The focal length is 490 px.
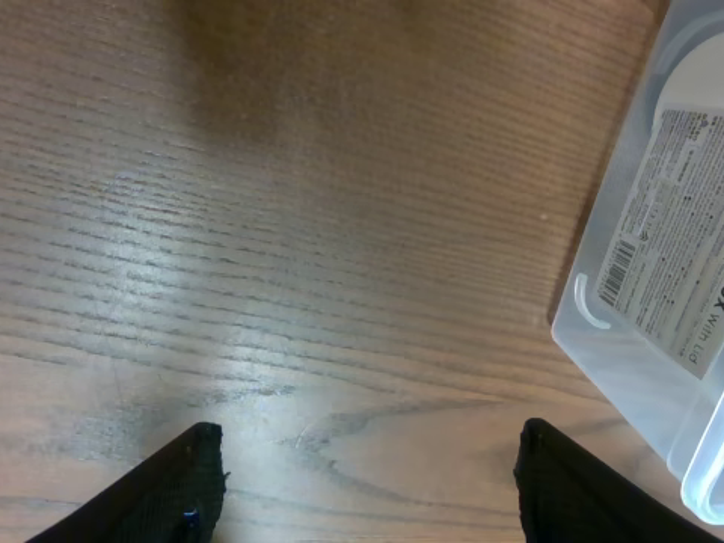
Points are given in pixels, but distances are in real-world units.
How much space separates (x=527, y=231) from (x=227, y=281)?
12.9 cm

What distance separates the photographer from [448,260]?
212mm

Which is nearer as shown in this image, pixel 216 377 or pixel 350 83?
pixel 350 83

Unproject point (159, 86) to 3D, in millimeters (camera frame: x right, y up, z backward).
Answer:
(-66, 60, -159)

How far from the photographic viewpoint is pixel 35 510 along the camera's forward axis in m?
0.213

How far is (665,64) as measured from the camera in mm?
191

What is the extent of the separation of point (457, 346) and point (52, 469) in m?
0.186

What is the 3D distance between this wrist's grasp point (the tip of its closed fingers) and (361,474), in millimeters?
172

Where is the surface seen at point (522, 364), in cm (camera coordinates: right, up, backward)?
(8.2, -4.7, -24.8)

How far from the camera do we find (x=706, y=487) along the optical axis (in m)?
0.139

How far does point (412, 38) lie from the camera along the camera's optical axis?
0.171 metres

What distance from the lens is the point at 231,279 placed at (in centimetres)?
19.2

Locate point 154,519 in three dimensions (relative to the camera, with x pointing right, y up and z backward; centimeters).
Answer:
(-2.9, -3.5, -6.8)

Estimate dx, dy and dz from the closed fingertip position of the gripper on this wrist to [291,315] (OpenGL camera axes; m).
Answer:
(-0.029, 0.016, -0.110)

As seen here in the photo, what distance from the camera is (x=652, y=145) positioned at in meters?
0.175

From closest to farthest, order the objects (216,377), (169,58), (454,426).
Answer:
(169,58), (216,377), (454,426)

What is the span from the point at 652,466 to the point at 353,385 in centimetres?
22.6

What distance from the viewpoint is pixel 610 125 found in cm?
20.4

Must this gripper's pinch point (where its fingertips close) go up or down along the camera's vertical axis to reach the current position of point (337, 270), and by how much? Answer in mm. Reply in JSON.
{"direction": "up", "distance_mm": 35}

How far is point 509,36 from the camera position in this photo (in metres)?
0.179

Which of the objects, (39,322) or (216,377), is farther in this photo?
(216,377)

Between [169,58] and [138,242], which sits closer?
[169,58]

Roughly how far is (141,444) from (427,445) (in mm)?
139

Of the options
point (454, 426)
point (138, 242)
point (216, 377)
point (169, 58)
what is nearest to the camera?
point (169, 58)

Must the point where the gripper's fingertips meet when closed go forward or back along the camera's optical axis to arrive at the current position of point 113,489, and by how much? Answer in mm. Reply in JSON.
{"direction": "back", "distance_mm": 28}

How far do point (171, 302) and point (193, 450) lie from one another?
11.9cm

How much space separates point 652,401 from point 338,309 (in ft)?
0.391
